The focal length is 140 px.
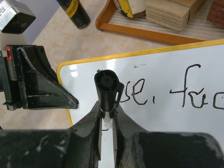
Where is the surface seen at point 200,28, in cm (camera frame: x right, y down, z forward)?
(20.2, -12.8, 30.9)

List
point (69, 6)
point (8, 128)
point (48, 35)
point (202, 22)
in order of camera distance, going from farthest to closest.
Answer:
1. point (48, 35)
2. point (8, 128)
3. point (69, 6)
4. point (202, 22)

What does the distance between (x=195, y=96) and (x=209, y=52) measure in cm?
5.3

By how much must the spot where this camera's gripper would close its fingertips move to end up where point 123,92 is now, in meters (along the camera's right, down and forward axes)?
(0.020, -0.010, 0.045)

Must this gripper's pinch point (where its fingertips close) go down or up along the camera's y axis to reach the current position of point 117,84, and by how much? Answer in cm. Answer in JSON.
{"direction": "up", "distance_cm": 2.1}

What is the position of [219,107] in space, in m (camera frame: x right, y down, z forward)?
(0.126, 0.026, 0.159)

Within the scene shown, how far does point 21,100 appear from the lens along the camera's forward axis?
21.7 cm

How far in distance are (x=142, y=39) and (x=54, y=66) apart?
292mm

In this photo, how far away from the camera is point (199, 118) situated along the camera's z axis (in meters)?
0.17

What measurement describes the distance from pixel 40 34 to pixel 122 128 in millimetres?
602

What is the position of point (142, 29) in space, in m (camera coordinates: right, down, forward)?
(0.079, -0.141, 0.348)

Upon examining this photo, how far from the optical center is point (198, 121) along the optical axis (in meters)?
0.17

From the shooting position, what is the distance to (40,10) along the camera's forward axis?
1.865 ft

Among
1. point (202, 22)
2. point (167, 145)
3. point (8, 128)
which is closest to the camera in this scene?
point (167, 145)

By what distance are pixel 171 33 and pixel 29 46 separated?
30.4 centimetres

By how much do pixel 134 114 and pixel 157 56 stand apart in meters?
0.09

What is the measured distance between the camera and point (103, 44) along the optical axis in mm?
408

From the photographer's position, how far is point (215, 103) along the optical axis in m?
0.16

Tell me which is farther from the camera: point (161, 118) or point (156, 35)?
point (156, 35)

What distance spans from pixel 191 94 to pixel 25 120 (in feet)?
1.44

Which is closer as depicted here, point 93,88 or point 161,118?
point 161,118

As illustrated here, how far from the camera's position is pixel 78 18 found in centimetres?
42.5

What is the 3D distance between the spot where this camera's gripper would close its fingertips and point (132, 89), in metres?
0.05

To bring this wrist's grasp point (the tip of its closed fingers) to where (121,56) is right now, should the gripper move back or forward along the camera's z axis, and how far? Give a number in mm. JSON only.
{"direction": "forward", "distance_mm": 31}

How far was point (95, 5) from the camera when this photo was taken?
0.49m

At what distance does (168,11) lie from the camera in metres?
0.29

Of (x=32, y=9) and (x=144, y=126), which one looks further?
(x=32, y=9)
